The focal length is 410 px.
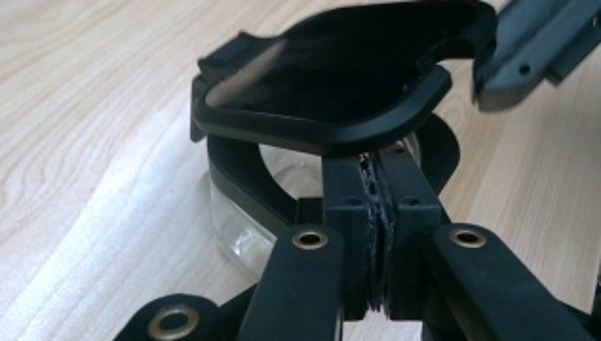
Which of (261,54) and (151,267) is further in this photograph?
(151,267)

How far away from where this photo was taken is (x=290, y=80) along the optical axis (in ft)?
0.422

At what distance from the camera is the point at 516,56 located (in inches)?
4.32

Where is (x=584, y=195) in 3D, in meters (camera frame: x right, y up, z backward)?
(0.185, -0.016, -0.253)

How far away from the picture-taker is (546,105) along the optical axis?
29.2 cm

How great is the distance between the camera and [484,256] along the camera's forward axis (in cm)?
6.8

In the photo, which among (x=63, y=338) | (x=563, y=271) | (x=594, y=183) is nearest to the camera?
(x=63, y=338)

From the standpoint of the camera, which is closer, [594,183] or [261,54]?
[261,54]

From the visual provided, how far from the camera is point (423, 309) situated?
80 millimetres

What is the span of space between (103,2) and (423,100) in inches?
9.84

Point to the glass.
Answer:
(238, 229)

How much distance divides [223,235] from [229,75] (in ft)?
0.273

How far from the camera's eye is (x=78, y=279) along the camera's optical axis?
7.33 inches

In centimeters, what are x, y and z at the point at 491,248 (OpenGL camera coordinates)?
(3.4, -1.4, -7.0)

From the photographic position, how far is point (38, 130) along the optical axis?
222 millimetres

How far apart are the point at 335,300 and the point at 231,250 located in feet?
0.461

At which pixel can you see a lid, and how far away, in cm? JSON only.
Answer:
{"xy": [331, 73], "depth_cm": 12.3}

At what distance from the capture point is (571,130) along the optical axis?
0.926ft

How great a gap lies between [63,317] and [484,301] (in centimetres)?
17.8
